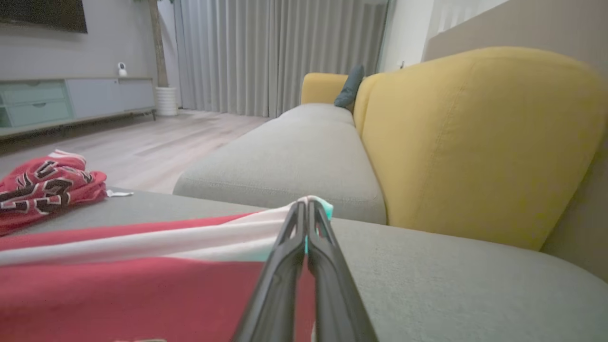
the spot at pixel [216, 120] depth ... 321.0 cm
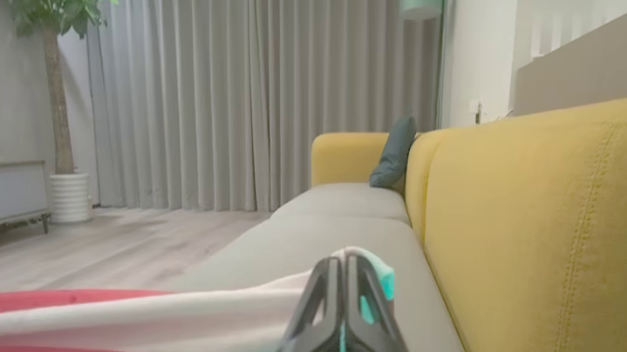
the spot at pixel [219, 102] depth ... 389.0 cm
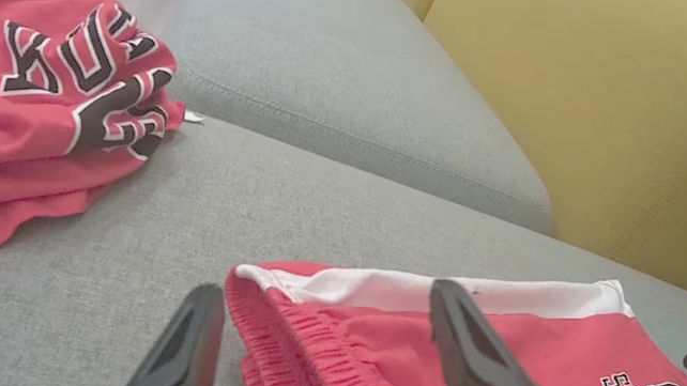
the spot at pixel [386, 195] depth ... 42.0 cm
